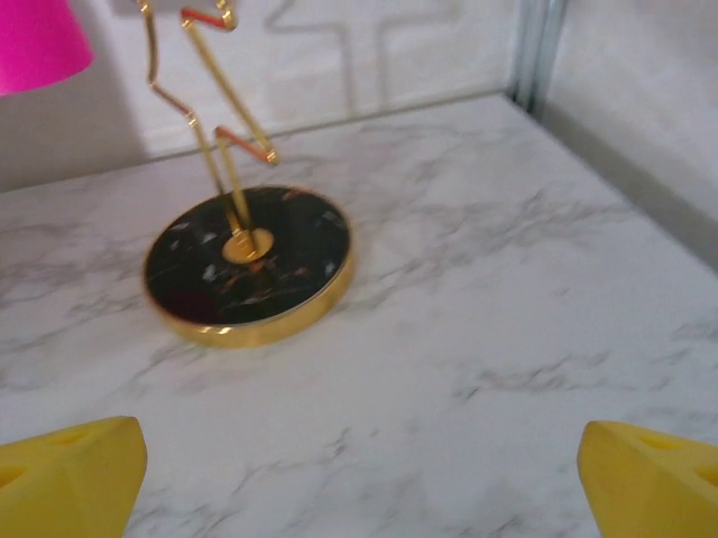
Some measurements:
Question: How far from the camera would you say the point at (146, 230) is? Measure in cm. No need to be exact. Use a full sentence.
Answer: From the viewpoint of this photo, the point at (146, 230) is 38 cm away.

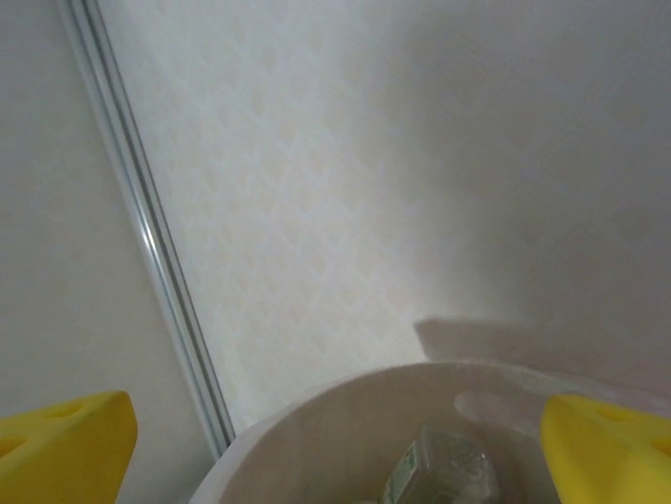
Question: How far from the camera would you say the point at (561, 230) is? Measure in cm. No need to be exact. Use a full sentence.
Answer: From the viewpoint of this photo, the point at (561, 230) is 29 cm away.

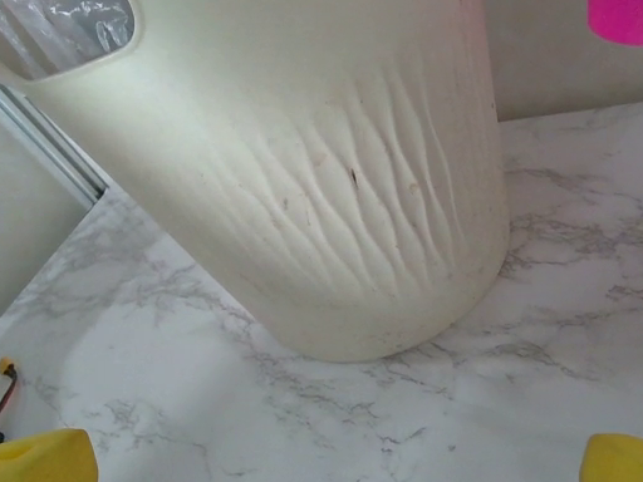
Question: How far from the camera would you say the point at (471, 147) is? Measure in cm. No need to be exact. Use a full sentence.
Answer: From the viewpoint of this photo, the point at (471, 147) is 26 cm away.

